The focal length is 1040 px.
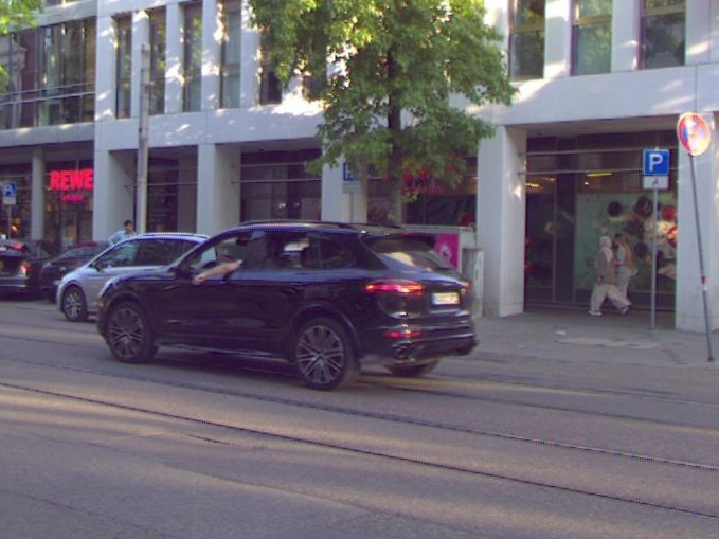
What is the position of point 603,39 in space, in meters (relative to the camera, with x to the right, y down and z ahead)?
(4.55, -4.22, 20.71)

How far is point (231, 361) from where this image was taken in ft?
40.8

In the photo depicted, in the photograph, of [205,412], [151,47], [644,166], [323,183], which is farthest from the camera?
[151,47]

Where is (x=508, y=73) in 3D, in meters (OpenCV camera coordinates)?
(3.01, -3.91, 22.21)

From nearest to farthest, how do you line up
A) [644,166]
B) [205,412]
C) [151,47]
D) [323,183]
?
[205,412]
[644,166]
[323,183]
[151,47]

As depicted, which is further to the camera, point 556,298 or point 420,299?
point 556,298

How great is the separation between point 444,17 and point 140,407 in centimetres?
1107

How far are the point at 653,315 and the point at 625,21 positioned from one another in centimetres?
535

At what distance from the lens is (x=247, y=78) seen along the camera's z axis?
2567 centimetres

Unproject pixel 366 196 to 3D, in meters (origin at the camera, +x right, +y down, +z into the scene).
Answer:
(0.14, -1.87, 28.09)

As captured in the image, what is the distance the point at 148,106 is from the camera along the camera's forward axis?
28.3 metres

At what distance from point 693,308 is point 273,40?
8868 millimetres

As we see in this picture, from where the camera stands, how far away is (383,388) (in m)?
10.8

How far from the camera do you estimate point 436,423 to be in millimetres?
8891

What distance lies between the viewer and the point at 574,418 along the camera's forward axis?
936cm

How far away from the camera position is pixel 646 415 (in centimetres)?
969

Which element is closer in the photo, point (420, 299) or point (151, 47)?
point (420, 299)

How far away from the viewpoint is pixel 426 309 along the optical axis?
417 inches

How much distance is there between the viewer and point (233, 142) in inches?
1068

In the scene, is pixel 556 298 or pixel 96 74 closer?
pixel 556 298

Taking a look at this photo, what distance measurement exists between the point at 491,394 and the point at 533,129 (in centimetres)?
1568

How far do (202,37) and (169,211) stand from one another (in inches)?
290

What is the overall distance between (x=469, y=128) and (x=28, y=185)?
1774cm
